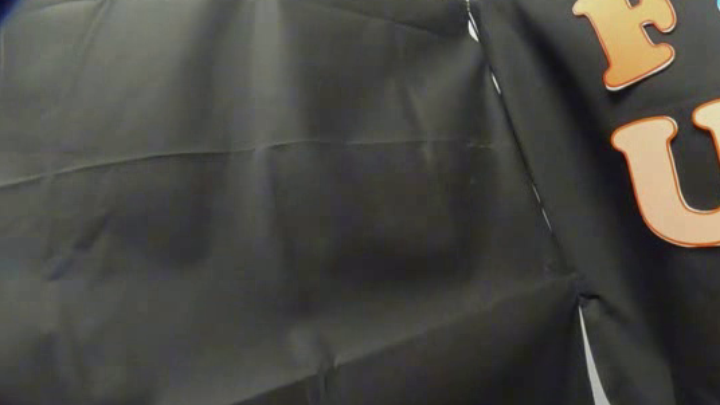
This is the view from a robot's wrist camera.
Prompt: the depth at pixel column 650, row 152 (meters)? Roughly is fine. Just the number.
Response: 0.74

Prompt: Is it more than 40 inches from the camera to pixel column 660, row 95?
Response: No.

